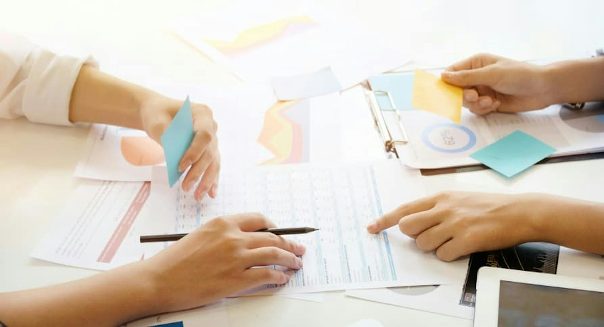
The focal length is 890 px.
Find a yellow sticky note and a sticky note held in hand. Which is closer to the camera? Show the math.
Yellow sticky note: pixel (436, 96), depth ≈ 104.0 cm
Sticky note held in hand: pixel (177, 140), depth ≈ 92.6 cm
Depths: 92.6 < 104.0
Answer: sticky note held in hand
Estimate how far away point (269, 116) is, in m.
1.065
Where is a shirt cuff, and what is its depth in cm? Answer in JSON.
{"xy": [52, 87], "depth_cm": 102.7}
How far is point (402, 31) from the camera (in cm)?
121.6
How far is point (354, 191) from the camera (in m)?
0.953
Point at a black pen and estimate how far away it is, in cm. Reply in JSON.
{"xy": [267, 230], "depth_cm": 89.2}
